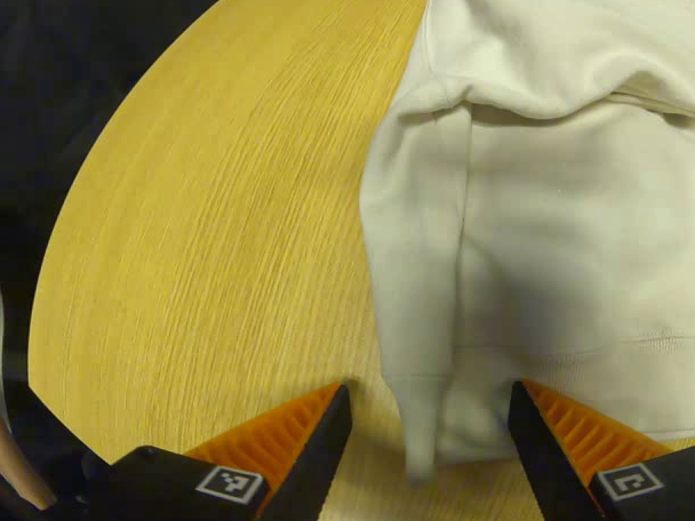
which nearer the spot at column 559, row 414 or the spot at column 247, row 149 ... spot at column 559, row 414
the spot at column 308, row 81 camera depth (inches) ... 7.9
viewer distance to the spot at column 325, row 415 (inches) ... 4.7
